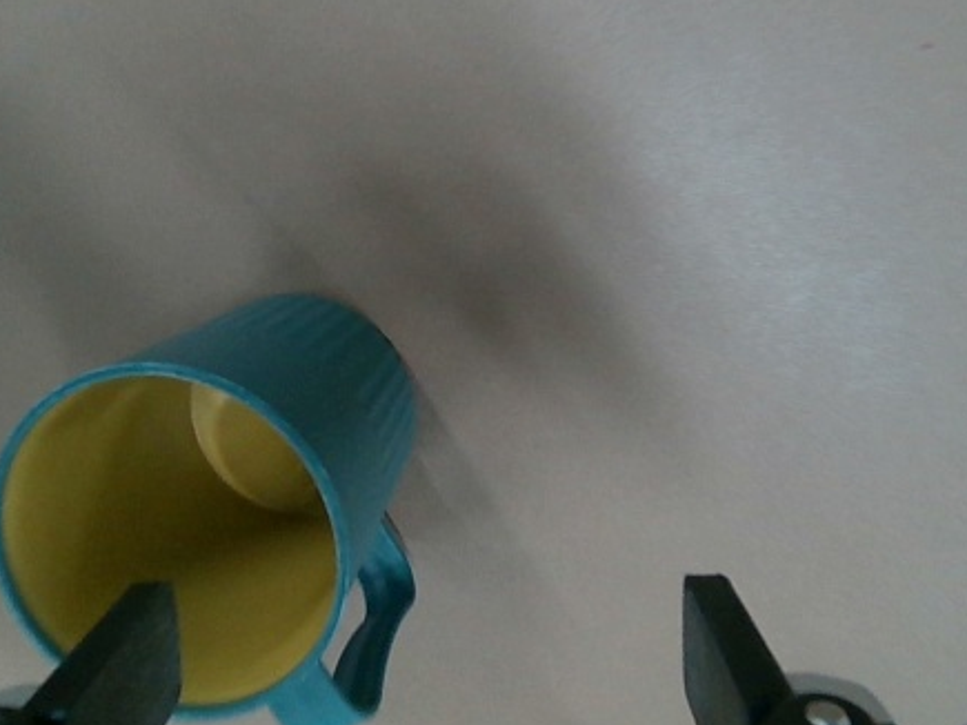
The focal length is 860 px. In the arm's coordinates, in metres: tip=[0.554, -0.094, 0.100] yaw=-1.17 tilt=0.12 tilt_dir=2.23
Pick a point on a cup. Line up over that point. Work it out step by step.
Cup: pixel (218, 479)
Where the gripper would land: (487, 426)
Gap right in the picture ≈ -0.086 m
Gap up in the picture ≈ -0.019 m
Picture right, in the arm's axes = (cos(yaw), sin(yaw)) = (cos(-1.17), sin(-1.17)) = (0.390, -0.921)
Picture up, in the arm's axes = (-sin(yaw), cos(yaw)) = (0.921, 0.390)
Move = gap right × picture right + gap up × picture up = -0.086 × (0.390, -0.921) + (-0.019) × (0.921, 0.390) = (-0.051, 0.072) m
New position = tip + move = (0.554, -0.094) + (-0.051, 0.072) = (0.503, -0.022) m
Distance to move = √((-0.051)² + 0.072²) = 0.088 m
Lined up before the move (within 0.02 m)? 0.088 ≥ 0.02, so no
